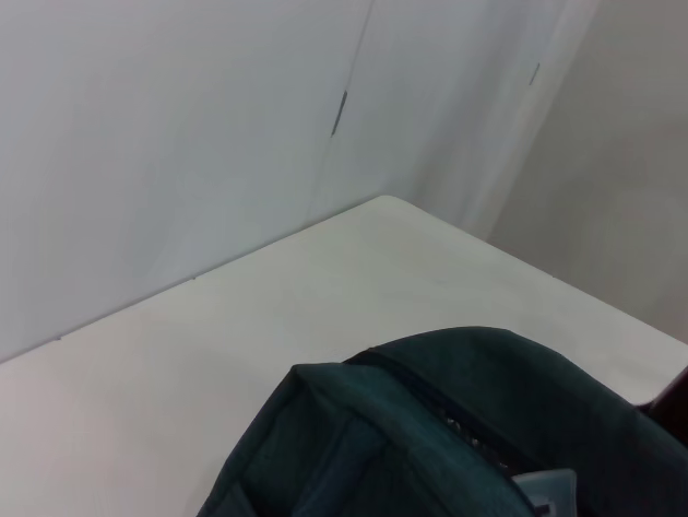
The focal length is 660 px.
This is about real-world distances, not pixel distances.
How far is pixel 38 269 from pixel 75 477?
123 mm

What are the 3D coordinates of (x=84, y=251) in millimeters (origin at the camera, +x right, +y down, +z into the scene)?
(-164, -4, 422)

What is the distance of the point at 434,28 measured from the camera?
0.735 metres

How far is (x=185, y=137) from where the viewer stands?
1.478ft

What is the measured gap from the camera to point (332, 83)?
1.953 ft

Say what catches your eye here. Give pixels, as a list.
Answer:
- lunch box [547,488]
- bag [452,435]

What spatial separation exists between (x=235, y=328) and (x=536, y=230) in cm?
144.0

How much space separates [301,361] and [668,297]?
1.453 m

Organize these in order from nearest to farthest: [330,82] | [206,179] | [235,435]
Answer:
[235,435], [206,179], [330,82]

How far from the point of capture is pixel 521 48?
110.7cm

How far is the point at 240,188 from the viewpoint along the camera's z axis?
54.9 cm

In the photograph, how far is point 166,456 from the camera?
15.34 inches

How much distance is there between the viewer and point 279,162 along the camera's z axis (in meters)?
0.582

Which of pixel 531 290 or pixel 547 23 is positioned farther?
pixel 547 23

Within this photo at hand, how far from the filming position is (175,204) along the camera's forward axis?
18.90 inches

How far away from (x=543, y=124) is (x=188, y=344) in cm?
143.4

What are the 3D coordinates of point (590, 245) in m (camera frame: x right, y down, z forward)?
(0.641, -0.034, 1.754)

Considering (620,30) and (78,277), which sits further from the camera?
(620,30)
